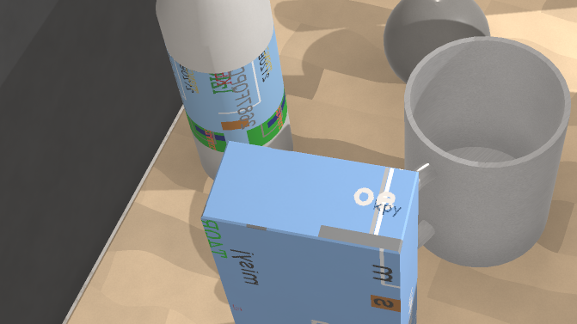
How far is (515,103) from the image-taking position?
58.5 cm

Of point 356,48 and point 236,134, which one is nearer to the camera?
point 236,134

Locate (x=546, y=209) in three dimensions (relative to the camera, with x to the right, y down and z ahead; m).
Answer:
(0.144, 0.026, 0.575)

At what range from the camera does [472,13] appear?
0.62 metres

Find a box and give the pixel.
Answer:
[316, 258]

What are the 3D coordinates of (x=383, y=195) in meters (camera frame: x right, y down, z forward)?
(0.038, 0.014, 0.418)

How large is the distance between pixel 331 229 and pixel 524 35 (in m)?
0.33

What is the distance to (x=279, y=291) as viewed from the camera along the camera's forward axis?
18.19 inches

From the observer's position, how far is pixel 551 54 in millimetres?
673

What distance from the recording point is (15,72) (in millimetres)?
1056

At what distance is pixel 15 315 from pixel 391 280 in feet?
2.80

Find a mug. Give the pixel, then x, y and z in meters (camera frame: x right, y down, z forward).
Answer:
(484, 124), at (0.117, -0.023, 0.613)

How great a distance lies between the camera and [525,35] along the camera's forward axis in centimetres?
68.4

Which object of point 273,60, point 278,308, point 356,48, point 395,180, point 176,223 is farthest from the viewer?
point 356,48

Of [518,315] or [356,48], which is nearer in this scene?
[518,315]

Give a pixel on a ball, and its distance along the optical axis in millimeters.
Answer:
(429, 26), 614 millimeters

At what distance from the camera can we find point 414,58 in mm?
621

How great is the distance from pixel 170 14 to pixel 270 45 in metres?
0.06

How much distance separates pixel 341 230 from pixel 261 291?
7.2 centimetres

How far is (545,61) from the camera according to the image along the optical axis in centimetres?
53.9
